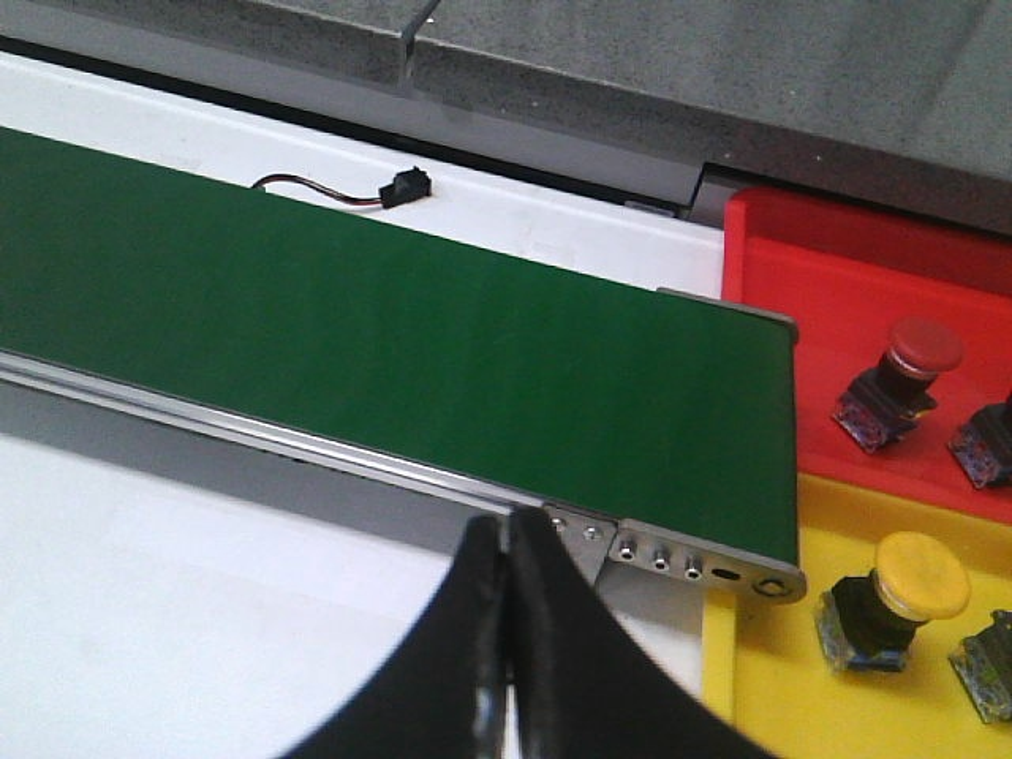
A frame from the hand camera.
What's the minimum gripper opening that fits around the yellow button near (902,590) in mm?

38 mm

